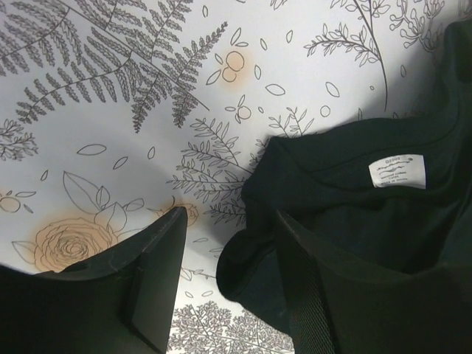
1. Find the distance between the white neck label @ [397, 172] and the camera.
The depth is 17.0 cm.
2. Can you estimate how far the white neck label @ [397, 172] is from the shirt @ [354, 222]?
My estimate is 3.9 cm.
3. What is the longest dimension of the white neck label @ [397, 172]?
Maybe 3.5 cm.
